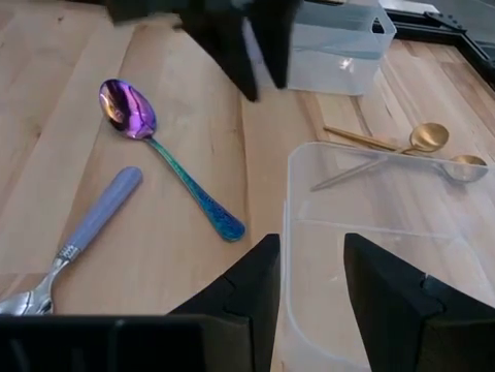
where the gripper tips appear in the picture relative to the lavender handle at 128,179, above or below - below
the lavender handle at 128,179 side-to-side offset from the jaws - left: 14.1cm
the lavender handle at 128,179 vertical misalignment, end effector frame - down: 3.5cm
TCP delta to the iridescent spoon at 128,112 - left: 15.5cm, up: 1.3cm and forward: 21.4cm
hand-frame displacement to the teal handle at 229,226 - left: 5.5cm, down: 6.7cm and forward: 14.3cm
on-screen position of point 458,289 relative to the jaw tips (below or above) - below
